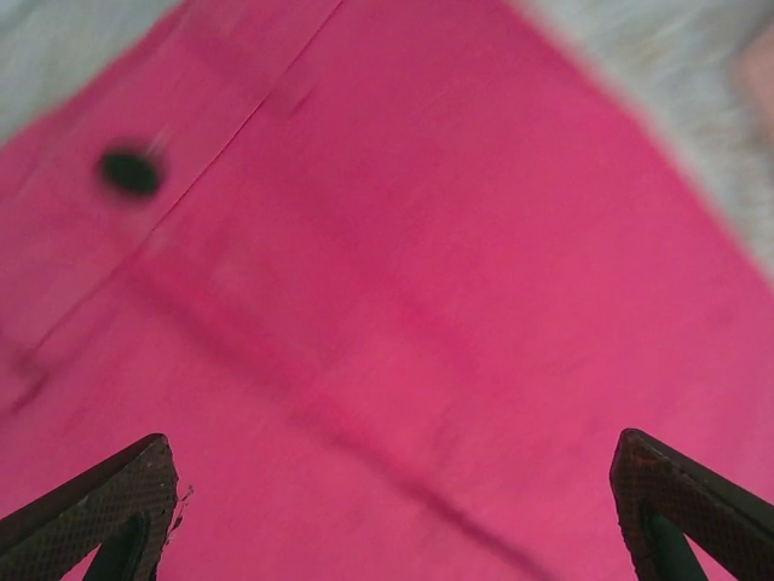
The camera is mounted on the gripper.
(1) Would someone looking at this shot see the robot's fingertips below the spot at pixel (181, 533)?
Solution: No.
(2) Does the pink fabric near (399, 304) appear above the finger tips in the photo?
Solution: Yes.
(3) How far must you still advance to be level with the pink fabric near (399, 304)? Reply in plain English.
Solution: Measured along the approach axis, the fingertips are short of the pink fabric near (399, 304) by 120 millimetres.
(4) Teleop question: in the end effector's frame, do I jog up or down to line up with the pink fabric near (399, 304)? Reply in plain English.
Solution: For pointing at the pink fabric near (399, 304), the required vertical shift in the gripper's frame is down.
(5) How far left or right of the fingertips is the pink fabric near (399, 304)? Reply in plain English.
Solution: The lateral offset of the pink fabric near (399, 304) from the gripper fingertips is 4 millimetres right.
